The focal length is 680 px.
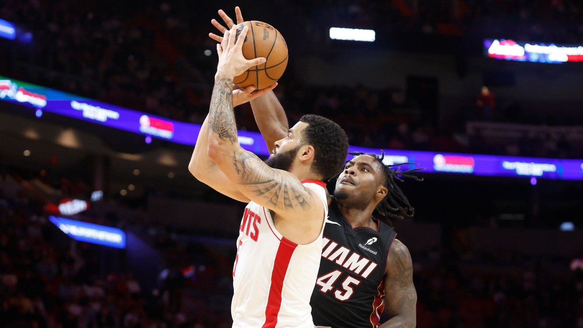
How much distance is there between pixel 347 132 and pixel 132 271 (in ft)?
22.0

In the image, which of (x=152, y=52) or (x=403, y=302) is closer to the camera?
(x=403, y=302)

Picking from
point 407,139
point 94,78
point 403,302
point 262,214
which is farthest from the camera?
point 407,139

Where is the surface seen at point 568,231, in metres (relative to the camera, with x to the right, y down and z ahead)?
(7.73, 1.87, 19.08)

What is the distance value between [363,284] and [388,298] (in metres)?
0.17

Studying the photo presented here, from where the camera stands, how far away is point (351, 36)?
20.4 m

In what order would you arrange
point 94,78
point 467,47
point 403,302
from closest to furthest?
point 403,302 → point 94,78 → point 467,47

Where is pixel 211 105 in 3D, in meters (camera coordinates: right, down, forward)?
(-0.33, -0.24, 2.82)

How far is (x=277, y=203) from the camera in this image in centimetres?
271

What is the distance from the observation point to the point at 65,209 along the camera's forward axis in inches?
545

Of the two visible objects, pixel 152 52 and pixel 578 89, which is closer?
pixel 152 52

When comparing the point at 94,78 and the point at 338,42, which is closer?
the point at 94,78

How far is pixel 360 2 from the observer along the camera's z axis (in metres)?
21.2

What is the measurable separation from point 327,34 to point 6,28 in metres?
9.70

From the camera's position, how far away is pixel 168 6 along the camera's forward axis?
20.0 metres

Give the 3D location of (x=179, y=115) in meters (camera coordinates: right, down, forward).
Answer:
(-2.65, -1.14, 16.14)

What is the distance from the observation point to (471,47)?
2125 cm

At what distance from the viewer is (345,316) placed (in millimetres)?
3963

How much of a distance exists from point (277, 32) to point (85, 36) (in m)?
13.6

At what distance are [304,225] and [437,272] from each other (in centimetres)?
1386

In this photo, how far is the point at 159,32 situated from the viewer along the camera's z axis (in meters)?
19.0

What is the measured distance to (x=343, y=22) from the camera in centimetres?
2041

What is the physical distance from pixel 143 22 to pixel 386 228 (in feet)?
52.2
